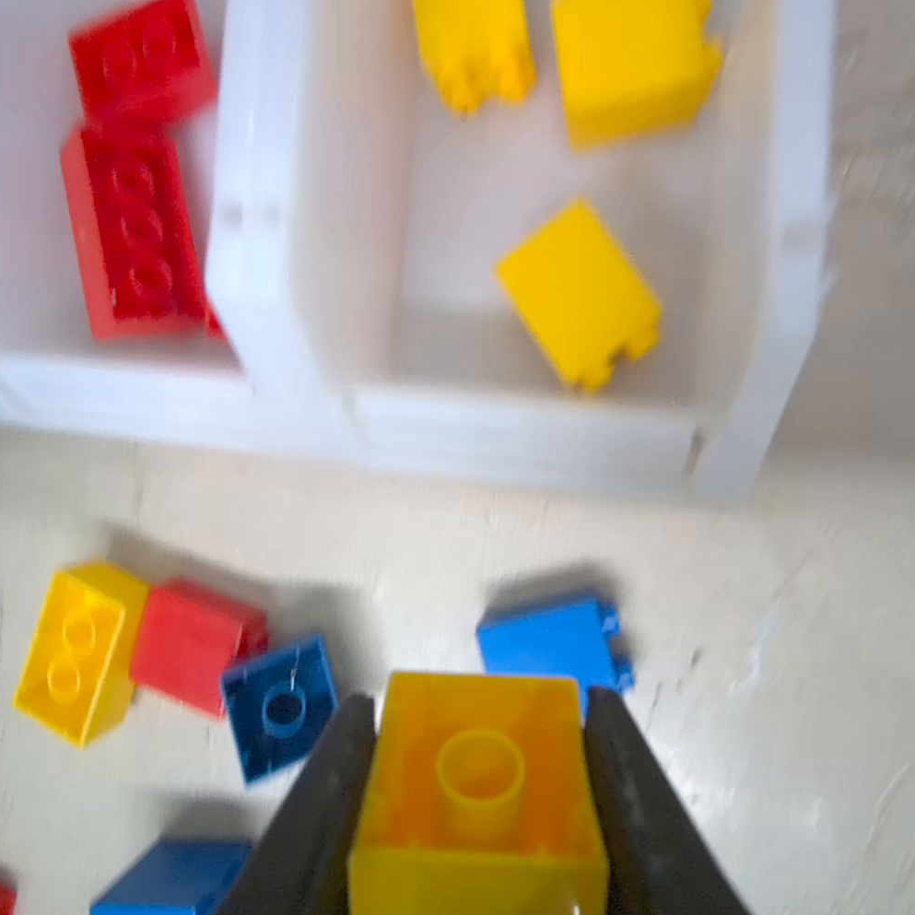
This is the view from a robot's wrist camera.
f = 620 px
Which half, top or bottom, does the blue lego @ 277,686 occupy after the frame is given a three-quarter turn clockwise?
bottom

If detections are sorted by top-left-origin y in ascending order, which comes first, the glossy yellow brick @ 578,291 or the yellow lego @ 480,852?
the glossy yellow brick

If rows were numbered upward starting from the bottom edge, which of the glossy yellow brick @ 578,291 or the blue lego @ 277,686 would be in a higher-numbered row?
the glossy yellow brick

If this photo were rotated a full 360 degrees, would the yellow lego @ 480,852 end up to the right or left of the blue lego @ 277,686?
right

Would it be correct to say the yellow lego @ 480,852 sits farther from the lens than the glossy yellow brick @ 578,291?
no

